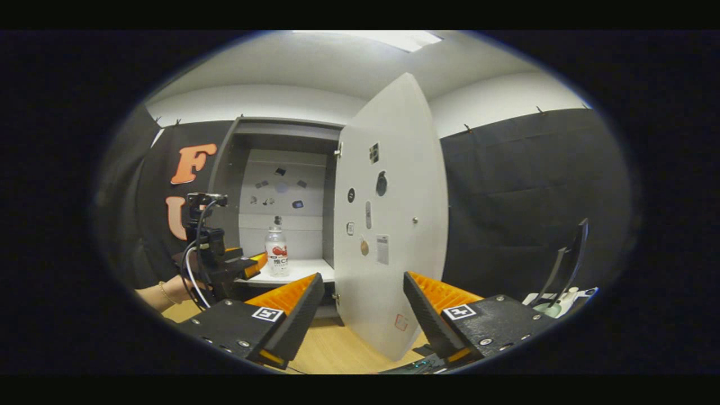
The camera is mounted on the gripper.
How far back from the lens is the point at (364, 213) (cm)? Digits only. 36
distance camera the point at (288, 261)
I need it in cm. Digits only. 70
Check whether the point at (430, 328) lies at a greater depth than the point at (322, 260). No
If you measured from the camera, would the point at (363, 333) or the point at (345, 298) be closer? point at (363, 333)
